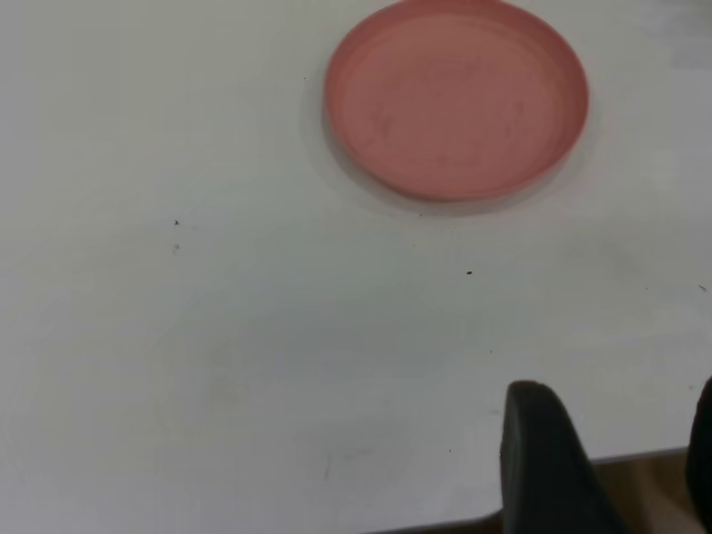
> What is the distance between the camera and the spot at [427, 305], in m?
0.46m.
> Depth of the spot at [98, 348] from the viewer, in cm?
45cm.
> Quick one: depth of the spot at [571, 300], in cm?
46cm.
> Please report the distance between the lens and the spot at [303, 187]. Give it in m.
0.50m.
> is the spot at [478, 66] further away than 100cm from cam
No.
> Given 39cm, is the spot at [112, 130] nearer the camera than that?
No.
